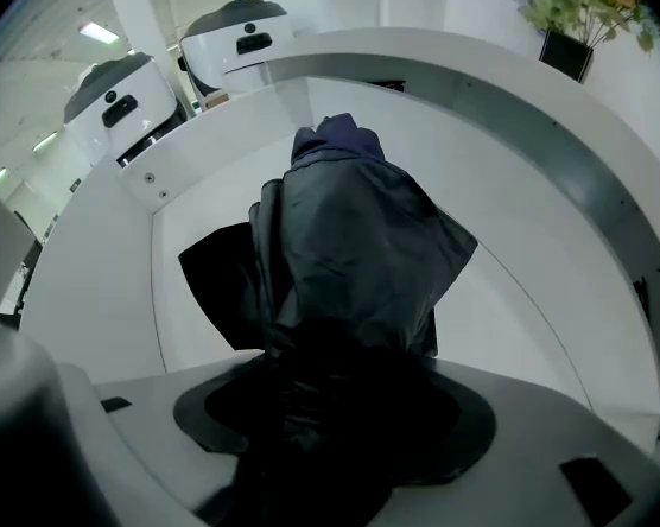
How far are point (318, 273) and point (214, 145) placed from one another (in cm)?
38.8

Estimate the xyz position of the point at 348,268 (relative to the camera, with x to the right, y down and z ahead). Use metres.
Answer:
(0.009, 0.003, 0.087)

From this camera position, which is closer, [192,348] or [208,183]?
[192,348]

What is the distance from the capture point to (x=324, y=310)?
0.085 m

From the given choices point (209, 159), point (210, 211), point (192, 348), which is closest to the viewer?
point (192, 348)

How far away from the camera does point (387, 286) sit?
0.089 metres

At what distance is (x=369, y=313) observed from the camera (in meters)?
0.088

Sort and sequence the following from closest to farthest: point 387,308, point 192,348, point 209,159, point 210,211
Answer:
point 387,308
point 192,348
point 210,211
point 209,159

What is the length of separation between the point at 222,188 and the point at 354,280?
0.318 meters

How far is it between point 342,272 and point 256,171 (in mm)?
300

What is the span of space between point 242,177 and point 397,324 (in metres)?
0.335

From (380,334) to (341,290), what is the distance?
32 millimetres

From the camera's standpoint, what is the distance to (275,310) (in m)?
0.092

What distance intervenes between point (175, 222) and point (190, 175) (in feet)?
0.381

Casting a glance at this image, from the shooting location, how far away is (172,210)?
0.907 feet

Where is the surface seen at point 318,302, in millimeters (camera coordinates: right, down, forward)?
(-5, 19, 85)

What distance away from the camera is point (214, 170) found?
1.027 feet

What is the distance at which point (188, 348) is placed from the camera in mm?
177

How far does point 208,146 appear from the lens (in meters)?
0.284

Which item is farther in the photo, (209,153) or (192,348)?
(209,153)

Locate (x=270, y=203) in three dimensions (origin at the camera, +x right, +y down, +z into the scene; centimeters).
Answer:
(-3.3, -3.3, 9.4)

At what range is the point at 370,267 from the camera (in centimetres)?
8.8
